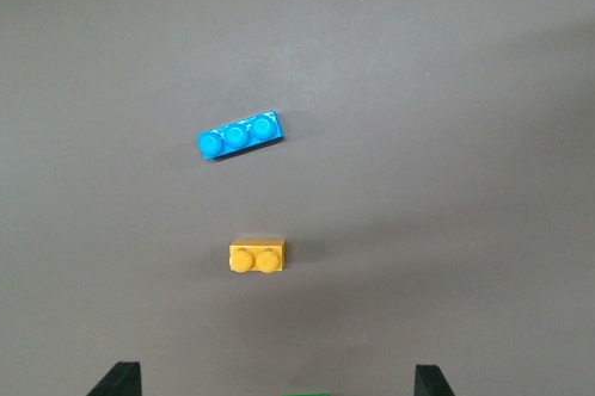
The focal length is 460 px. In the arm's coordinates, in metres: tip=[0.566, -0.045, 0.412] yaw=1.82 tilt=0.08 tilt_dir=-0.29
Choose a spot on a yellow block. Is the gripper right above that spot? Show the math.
Yellow block: at (253, 254)
Going straight down, the gripper lands at: (315, 196)
Error right in the image: about -0.073 m
Error up in the image: about -0.062 m
Image right, in the arm's axes = (cos(yaw), sin(yaw)) = (cos(1.82), sin(1.82)) = (-0.247, 0.969)
Image up, in the arm's axes = (-sin(yaw), cos(yaw)) = (-0.969, -0.247)
Move = error right * image right + error up * image up = -0.073 * (-0.247, 0.969) + (-0.062) * (-0.969, -0.247) = (0.078, -0.055) m
New position = tip + move = (0.566, -0.045) + (0.078, -0.055) = (0.644, -0.100) m
Distance to move = sqrt(0.078^2 + (-0.055)^2) = 0.095 m
Lined up (within 0.02 m)? 0.095 >= 0.02, so no
